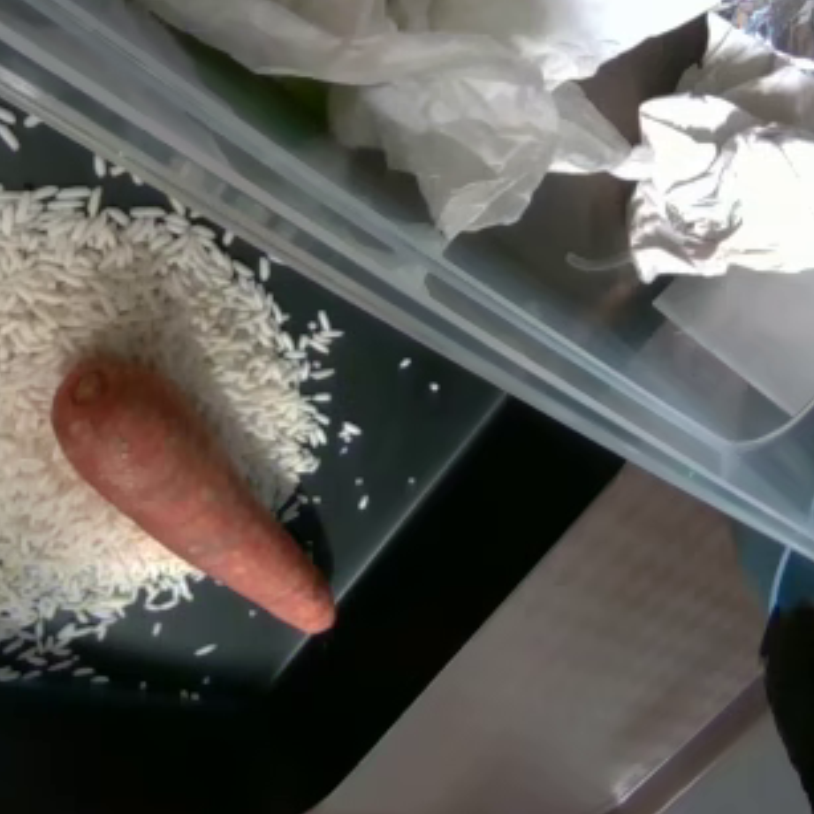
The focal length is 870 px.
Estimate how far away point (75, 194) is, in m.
0.178
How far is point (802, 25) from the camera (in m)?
0.153
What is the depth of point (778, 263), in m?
0.214
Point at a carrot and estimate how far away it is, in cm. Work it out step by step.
Position in the image: (139, 449)
Opposite edges: (159, 539), (232, 466)
Size in pixels = √((232 − 159)² + (539 − 466)²) = 103 px
Physical size ≈ 2.3 cm
Distance = focal length × physical size ÷ size in pixels = 870 × 2.3 ÷ 103 = 19.4 cm
